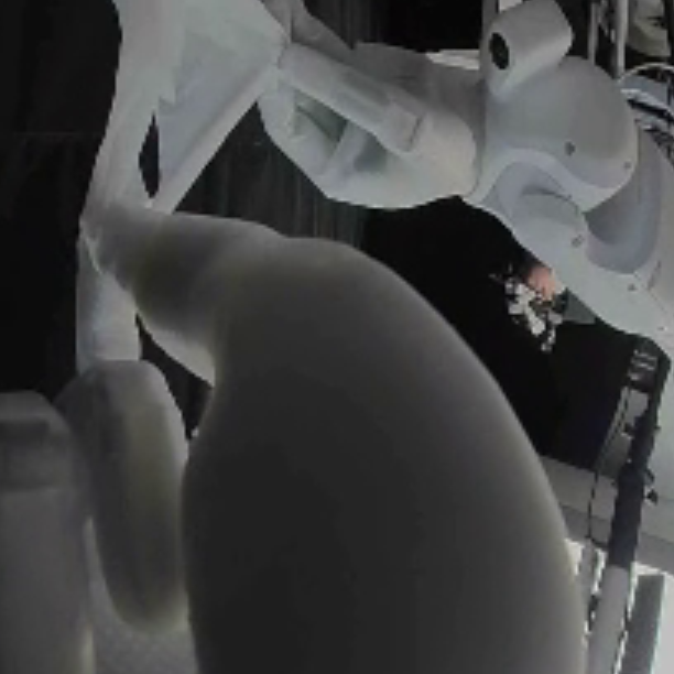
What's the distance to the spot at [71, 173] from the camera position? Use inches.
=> 19.2 inches
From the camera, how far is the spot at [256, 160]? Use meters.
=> 1.060 meters
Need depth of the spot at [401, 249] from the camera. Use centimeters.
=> 298.4 centimeters
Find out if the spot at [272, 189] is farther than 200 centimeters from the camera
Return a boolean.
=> false
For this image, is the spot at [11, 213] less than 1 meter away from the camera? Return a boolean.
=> true
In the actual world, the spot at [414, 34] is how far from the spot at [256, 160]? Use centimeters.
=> 241.3 centimeters
